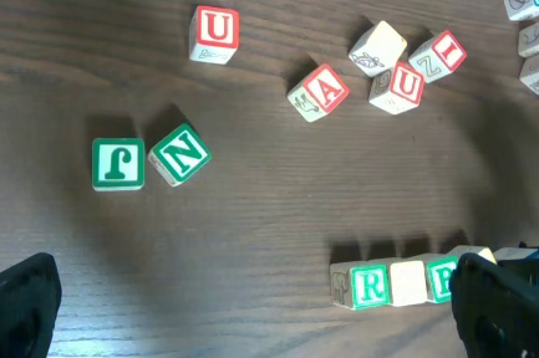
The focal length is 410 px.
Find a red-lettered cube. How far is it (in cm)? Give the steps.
Pixel: (214, 30)
Edges: (214, 8), (214, 62)
Size in the image = 62 - 8 = 54 px
True size ~ 3.9 cm
Depth = focal length * true size / size in the image = 410 * 3.9 / 54 = 29.6 cm
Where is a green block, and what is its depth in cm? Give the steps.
Pixel: (117, 153)
Edges: (92, 164), (143, 164)
Size in the image = 143 - 92 = 51 px
True size ~ 3.0 cm
Depth = focal length * true size / size in the image = 410 * 3.0 / 51 = 24.1 cm
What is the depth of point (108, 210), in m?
0.269
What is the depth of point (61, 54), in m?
0.279
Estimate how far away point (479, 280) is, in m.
0.082
